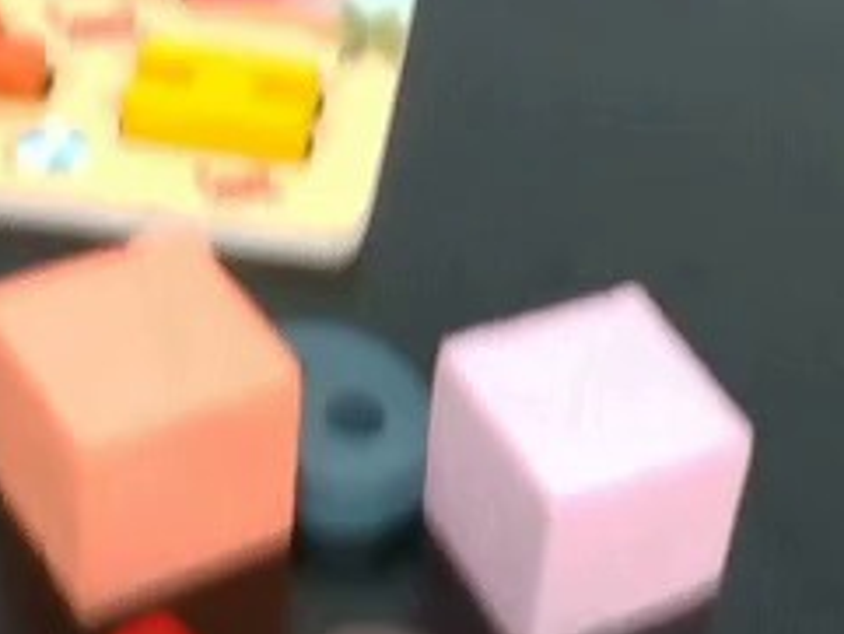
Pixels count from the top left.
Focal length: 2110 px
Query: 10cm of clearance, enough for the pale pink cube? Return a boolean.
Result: True
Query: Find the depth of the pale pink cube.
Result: About 30.1cm from the camera.
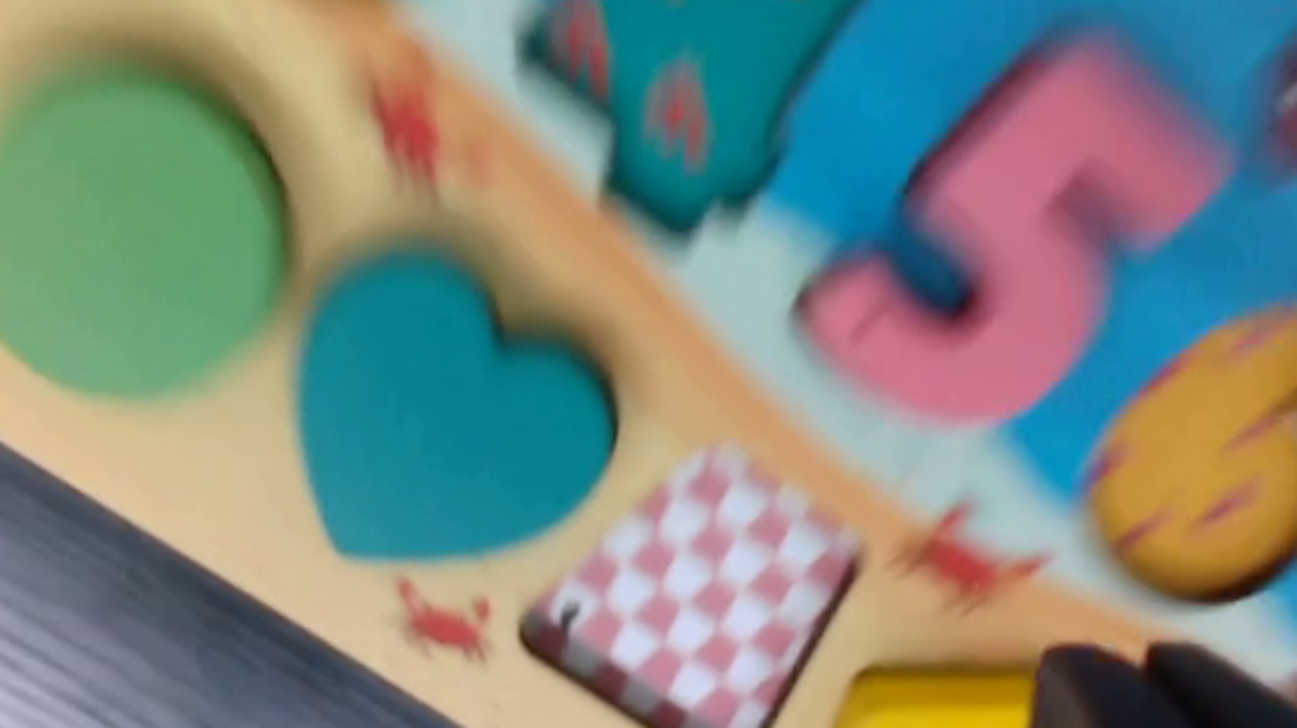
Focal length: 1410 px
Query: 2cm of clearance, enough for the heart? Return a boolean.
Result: False
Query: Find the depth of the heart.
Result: About 16.4cm from the camera.
